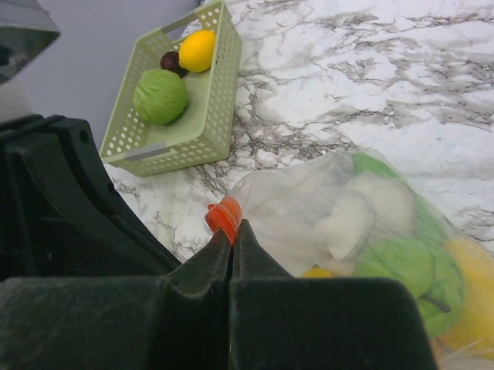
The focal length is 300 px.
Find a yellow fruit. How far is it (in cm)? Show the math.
Pixel: (196, 50)
Endpoints: (192, 71), (200, 30)
Size in pixels = sqrt((200 - 192)^2 + (71 - 30)^2) = 42 px
True size: about 7.2 cm
Depth = focal length * true size / size in pixels = 300 * 7.2 / 42 = 51.4 cm
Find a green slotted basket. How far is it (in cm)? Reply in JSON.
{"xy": [147, 149], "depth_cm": 44.2}
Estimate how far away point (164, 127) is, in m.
0.57
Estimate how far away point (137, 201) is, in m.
0.53
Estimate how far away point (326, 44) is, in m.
0.48
